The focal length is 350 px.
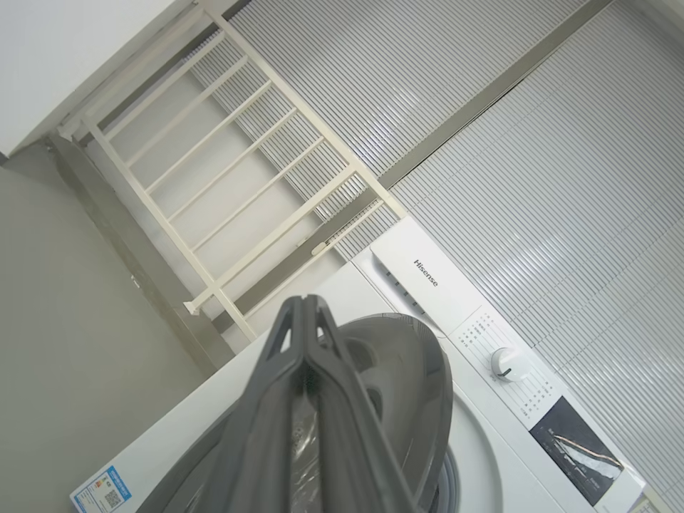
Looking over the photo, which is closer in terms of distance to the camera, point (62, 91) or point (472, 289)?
point (472, 289)

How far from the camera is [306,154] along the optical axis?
1.346 meters

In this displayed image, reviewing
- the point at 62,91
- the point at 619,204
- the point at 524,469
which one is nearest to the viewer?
the point at 524,469

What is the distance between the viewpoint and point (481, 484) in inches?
21.28

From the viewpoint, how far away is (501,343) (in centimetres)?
56.3

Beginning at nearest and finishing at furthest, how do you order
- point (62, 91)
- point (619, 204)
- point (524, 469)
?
point (524, 469) → point (62, 91) → point (619, 204)

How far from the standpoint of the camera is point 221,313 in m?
1.295

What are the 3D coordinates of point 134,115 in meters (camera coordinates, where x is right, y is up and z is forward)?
(-0.870, 0.597, 1.352)

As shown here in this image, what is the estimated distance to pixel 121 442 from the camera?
2.422 feet

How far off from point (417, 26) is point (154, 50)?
111.0 centimetres

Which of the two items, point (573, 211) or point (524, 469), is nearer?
point (524, 469)

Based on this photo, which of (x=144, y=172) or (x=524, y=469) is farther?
(x=144, y=172)

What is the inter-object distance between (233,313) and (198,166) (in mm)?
612

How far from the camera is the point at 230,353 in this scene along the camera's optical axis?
1.245 meters

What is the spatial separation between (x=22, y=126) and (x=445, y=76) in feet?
5.170

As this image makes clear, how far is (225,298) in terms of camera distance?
1.252 meters

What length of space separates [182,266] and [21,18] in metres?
0.961

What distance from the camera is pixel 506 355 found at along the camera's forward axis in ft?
1.826

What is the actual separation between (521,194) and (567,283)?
13.81 inches

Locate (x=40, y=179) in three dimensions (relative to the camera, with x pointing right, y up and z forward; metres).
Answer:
(-1.155, 0.294, 1.188)

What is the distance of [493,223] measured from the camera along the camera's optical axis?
4.419ft

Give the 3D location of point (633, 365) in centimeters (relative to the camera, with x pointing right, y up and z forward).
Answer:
(98.3, -37.0, 126.1)

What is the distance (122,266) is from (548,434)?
1.377 m
